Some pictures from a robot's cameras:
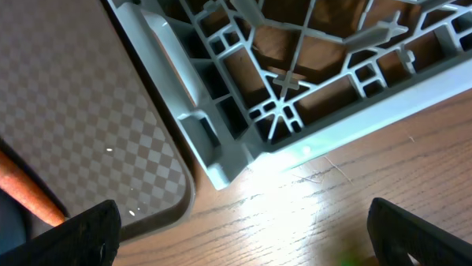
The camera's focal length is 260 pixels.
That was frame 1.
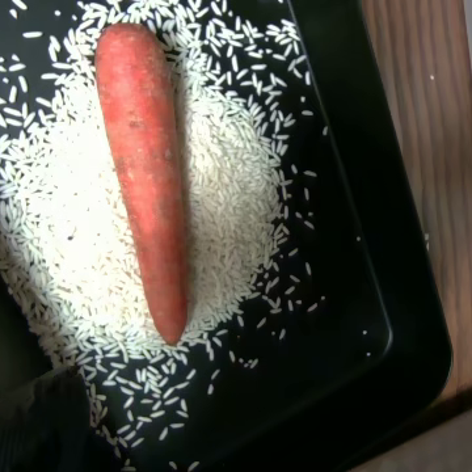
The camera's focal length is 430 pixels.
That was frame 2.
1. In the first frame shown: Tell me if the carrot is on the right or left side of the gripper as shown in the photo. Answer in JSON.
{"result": "left"}
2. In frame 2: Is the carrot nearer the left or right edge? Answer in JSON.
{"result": "left"}
